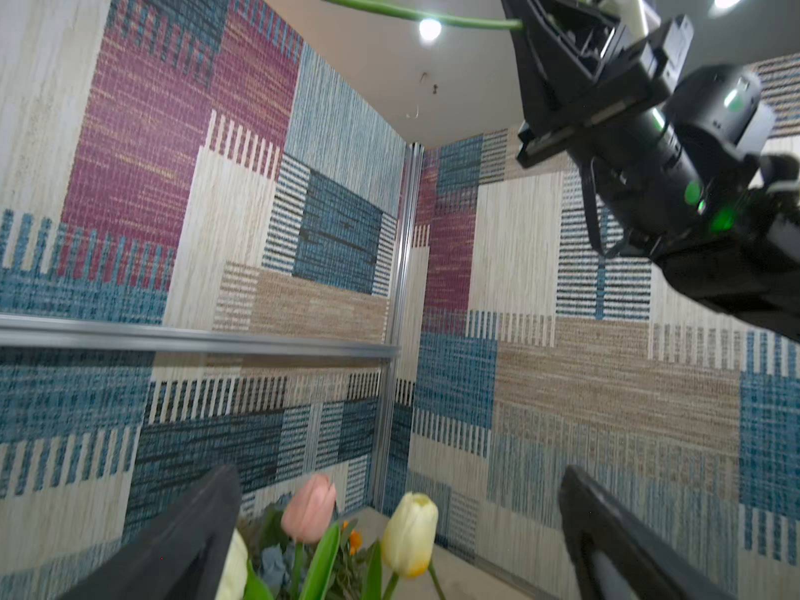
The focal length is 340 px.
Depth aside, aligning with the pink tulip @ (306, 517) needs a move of 2.6 inches to the left and 6.2 inches down.
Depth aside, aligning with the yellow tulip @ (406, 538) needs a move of 0.2 inches to the right and 5.4 inches down.
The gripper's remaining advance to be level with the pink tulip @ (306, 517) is 3.3 inches.
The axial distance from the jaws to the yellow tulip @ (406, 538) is 2.3 inches.
